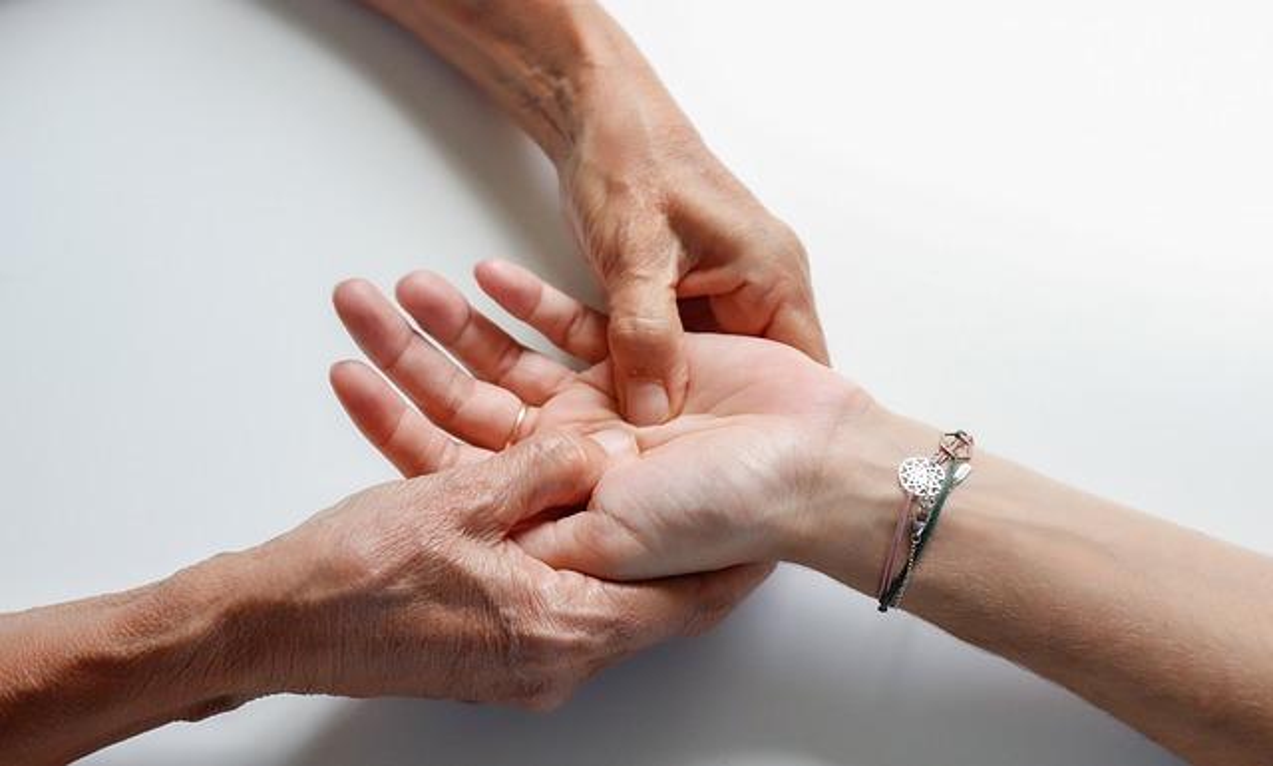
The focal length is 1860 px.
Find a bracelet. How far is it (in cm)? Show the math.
Pixel: (921, 510)
Endpoints: (880, 609), (955, 432)
Apparent size = sqrt((955 - 880)^2 + (609 - 432)^2) = 192 px
Real size: about 6.0 cm
Depth = focal length * real size / apparent size = 1860 * 6.0 / 192 = 58.1 cm
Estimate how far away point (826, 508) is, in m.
0.58
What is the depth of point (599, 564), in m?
0.57
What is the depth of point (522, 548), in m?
0.57
